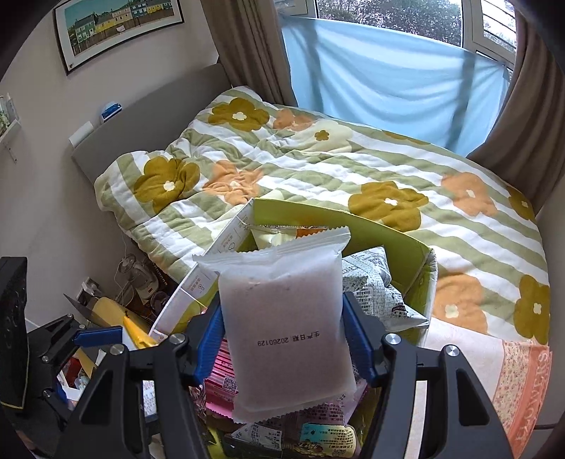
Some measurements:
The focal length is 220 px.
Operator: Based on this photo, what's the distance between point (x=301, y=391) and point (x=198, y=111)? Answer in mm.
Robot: The 3D distance between point (x=301, y=391) and point (x=198, y=111) comes to 1239 millimeters.
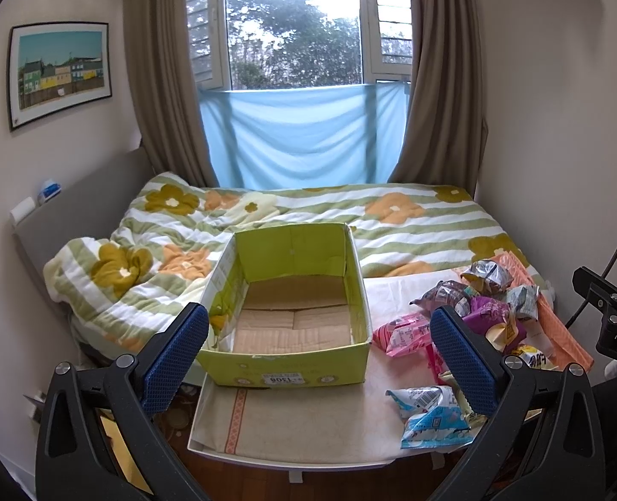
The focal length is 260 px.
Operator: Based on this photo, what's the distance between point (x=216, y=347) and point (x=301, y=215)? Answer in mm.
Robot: The 3D distance between point (x=216, y=347) and point (x=301, y=215) comes to 857 millimeters.
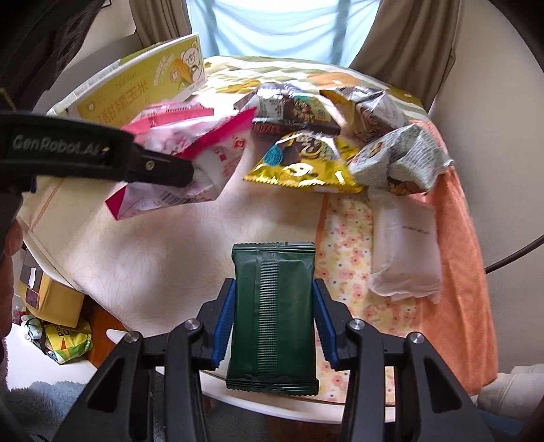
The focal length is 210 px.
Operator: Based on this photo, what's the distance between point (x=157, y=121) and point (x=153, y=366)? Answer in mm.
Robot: The 3D distance between point (x=157, y=121) and point (x=153, y=366) comes to 190 millimeters.
